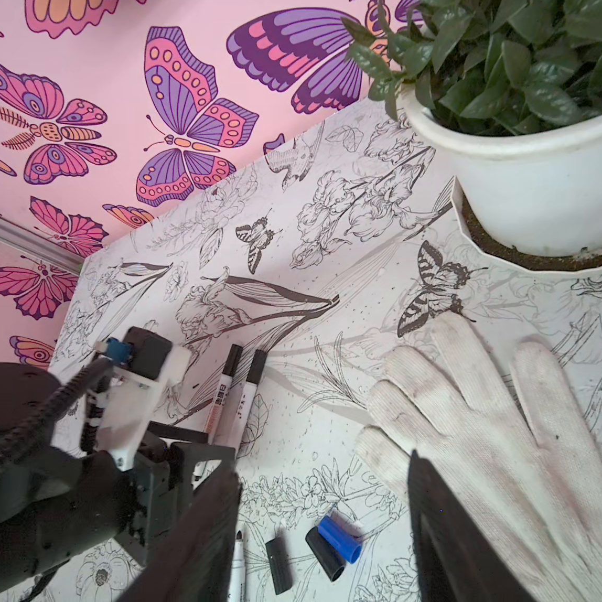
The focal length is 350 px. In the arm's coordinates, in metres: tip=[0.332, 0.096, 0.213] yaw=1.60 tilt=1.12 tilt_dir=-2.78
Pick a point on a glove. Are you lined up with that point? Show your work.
Glove: at (496, 447)
Where the gripper would land if lowered straight down: (487, 503)
Offset right in the picture ~ 0.013 m
Offset up in the picture ~ 0.032 m
Picture right, in the arm's axes = (cos(yaw), sin(yaw)) = (cos(1.60), sin(1.60)) = (-0.029, 1.000)
Picture up, in the arm's axes = (-sin(yaw), cos(yaw)) = (-1.000, -0.029)
Move = offset right * picture right + offset up * picture up = 0.013 * (-0.029, 1.000) + 0.032 * (-1.000, -0.029) = (-0.032, 0.012) m
Target = tip + move = (0.332, 0.096) + (-0.032, 0.012) = (0.300, 0.108) m
Length of the move = sqrt((-0.032)**2 + 0.012**2) = 0.034 m
Lined up (within 0.02 m)? 0.034 >= 0.02, so no
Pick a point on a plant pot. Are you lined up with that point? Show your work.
Plant pot: at (572, 190)
Where the gripper would land if lowered straight down: (487, 503)
Offset right in the picture ~ 0.095 m
Offset up in the picture ~ 0.141 m
Picture right, in the arm's axes = (cos(yaw), sin(yaw)) = (cos(1.60), sin(1.60)) = (-0.029, 1.000)
Picture up, in the arm's axes = (-sin(yaw), cos(yaw)) = (-1.000, -0.029)
Move = offset right * picture right + offset up * picture up = 0.095 * (-0.029, 1.000) + 0.141 * (-1.000, -0.029) = (-0.144, 0.091) m
Target = tip + move = (0.332, 0.096) + (-0.144, 0.091) = (0.188, 0.187) m
Length of the move = sqrt((-0.144)**2 + 0.091**2) = 0.170 m
Lined up (within 0.02 m)? 0.170 >= 0.02, so no
